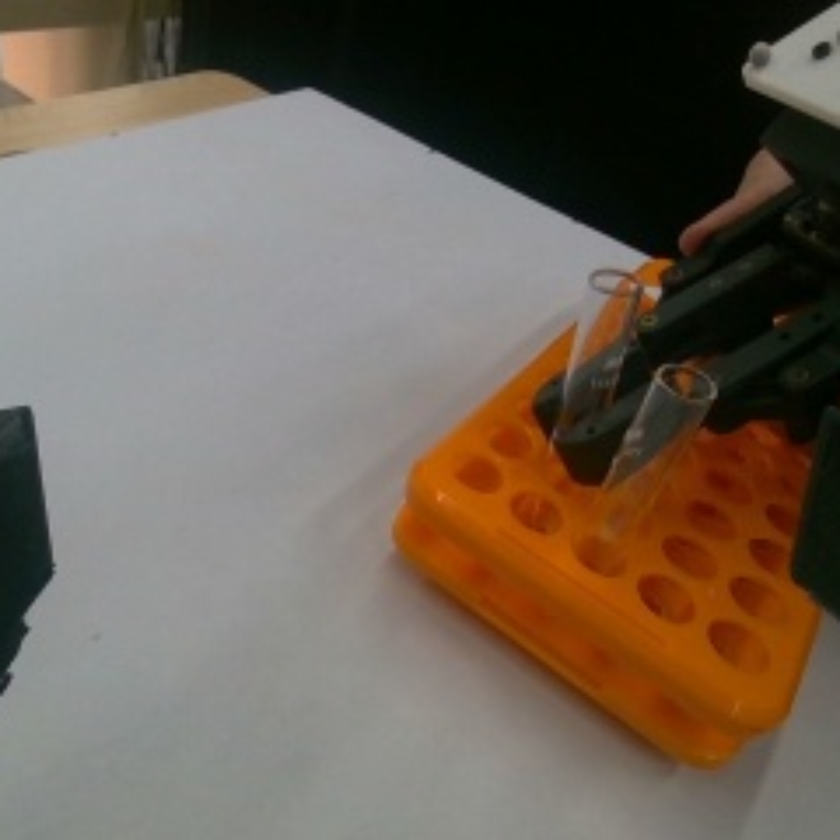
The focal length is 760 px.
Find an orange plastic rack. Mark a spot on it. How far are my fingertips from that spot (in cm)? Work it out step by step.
Where the fingertips would meet: pixel (406, 433), depth ≈ 11.2 cm
Orange plastic rack: pixel (670, 617), depth ≈ 22.9 cm
Ahead = object depth - fingertip depth = 22.9 - 11.2 = 11.7 cm
Right of the fingertips ≈ 9.1 cm
Down from the fingertips ≈ 5.8 cm
Straight-line distance = √(ahead² + right² + down²) = √(11.7² + 9.1² + 5.8²) = 15.9 cm
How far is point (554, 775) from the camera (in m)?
0.228
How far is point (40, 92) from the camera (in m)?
2.046
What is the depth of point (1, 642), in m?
0.077
